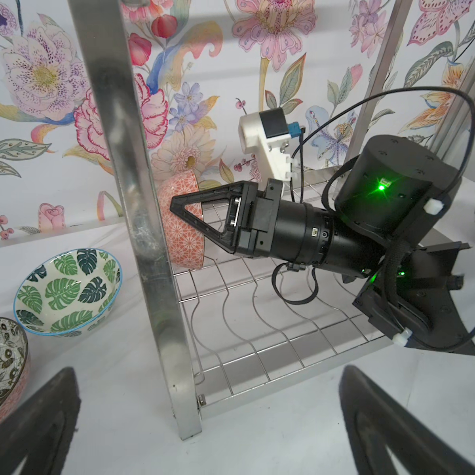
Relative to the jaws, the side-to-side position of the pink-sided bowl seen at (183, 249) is three centimetres to the left.
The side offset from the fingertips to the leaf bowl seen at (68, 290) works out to nineteen centimetres to the left.
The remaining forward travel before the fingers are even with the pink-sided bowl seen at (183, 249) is nineteen centimetres.
